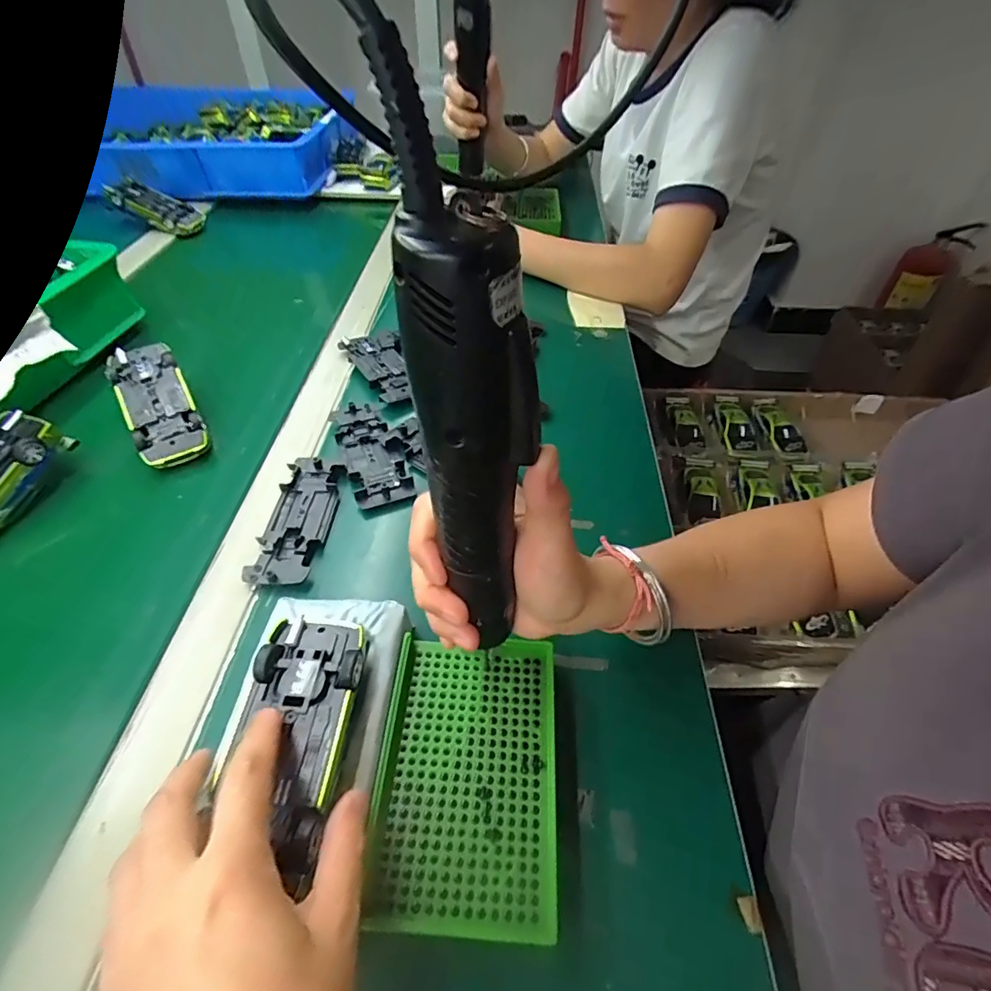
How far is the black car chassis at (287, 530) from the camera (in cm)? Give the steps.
Edge pixels: (321, 458), (264, 587)
Actual size ≈ 10.9 cm
Size in the image = √((321 - 264)² + (587 - 458)²) = 141 px
Focal length ≈ 500 px
Distance = focal length · actual size / size in the image = 500 · 10.9 / 141 = 38.7 cm
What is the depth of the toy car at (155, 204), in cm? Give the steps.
Edge pixels: (104, 188), (203, 228)
Actual size ≈ 16.4 cm
Size in the image = √((203 - 104)² + (228 - 188)²) = 107 px
Distance = focal length · actual size / size in the image = 500 · 16.4 / 107 = 76.6 cm
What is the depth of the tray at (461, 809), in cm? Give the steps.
Edge pixels: (511, 640), (489, 942)
Actual size ≈ 16.3 cm
Size in the image = √((511 - 489)² + (942 - 640)²) = 303 px
Distance = focal length · actual size / size in the image = 500 · 16.3 / 303 = 26.9 cm
